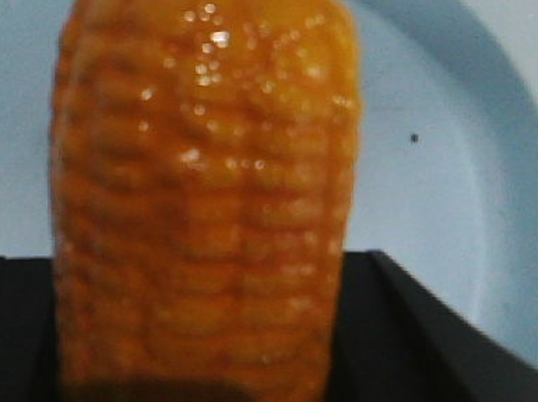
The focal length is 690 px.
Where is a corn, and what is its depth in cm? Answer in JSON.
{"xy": [206, 98], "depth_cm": 7.9}
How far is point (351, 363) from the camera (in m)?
0.09
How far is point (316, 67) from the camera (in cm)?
8.3
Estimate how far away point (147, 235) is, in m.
0.08
